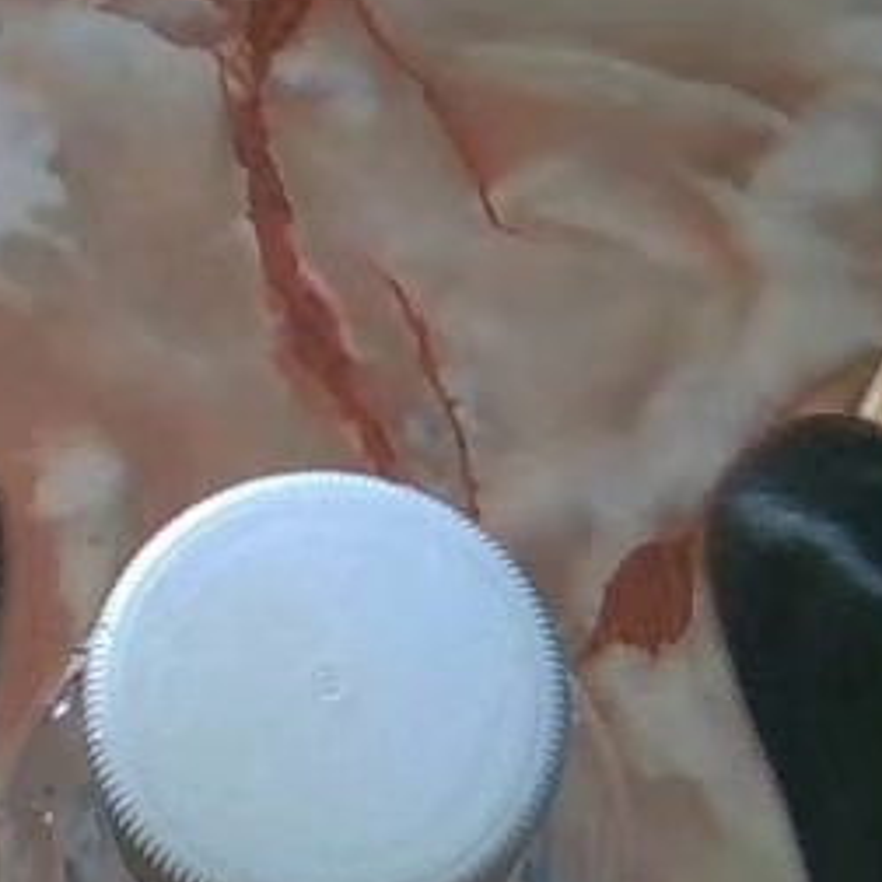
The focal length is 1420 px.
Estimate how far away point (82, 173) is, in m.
0.264
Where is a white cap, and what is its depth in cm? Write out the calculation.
Position in the image: (320, 659)
Edges: (89, 719), (565, 719)
Apparent size = 565 - 89 = 476 px
Real size: about 2.7 cm
Depth = focal length * real size / apparent size = 1420 * 2.7 / 476 = 8.1 cm
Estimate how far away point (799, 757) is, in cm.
9.4
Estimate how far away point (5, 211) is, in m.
0.260
